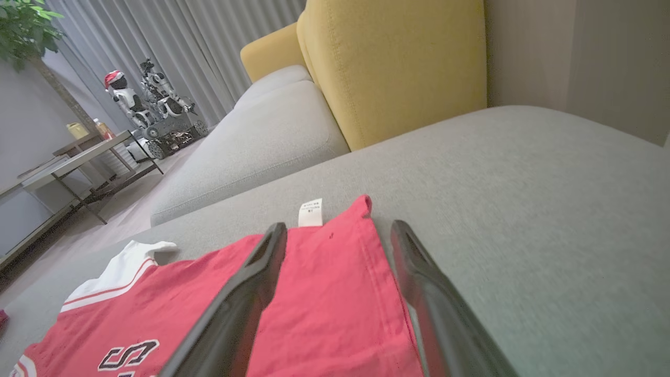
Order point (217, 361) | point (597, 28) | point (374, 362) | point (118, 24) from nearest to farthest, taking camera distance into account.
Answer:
point (217, 361) < point (374, 362) < point (597, 28) < point (118, 24)

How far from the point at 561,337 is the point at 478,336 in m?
0.135

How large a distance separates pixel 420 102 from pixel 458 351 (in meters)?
0.543

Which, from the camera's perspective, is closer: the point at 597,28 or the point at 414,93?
the point at 597,28

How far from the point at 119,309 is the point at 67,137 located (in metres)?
3.584

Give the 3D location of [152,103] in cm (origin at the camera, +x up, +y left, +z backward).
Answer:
(125.6, 216.9, -298.2)

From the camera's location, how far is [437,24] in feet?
1.463

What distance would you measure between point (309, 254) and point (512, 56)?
0.517 metres

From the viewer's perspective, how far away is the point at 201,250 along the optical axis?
327mm

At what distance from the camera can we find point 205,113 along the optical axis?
135.97 inches

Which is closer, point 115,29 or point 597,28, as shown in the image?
point 597,28

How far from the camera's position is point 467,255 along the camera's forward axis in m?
0.200

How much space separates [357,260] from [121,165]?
3640 mm

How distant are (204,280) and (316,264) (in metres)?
0.131

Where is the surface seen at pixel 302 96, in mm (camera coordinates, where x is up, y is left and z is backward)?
(472, 137, -1067)

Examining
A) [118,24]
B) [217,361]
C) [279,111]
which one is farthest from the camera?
[118,24]

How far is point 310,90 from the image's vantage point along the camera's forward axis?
3.907 ft

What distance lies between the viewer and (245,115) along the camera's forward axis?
1.024m

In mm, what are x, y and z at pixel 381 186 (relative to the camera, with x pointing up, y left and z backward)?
(28, -55, -308)

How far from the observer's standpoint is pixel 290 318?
20.1 centimetres

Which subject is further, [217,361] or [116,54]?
[116,54]

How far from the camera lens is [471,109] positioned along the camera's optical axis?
54.5 centimetres

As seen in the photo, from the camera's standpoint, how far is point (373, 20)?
1.426ft
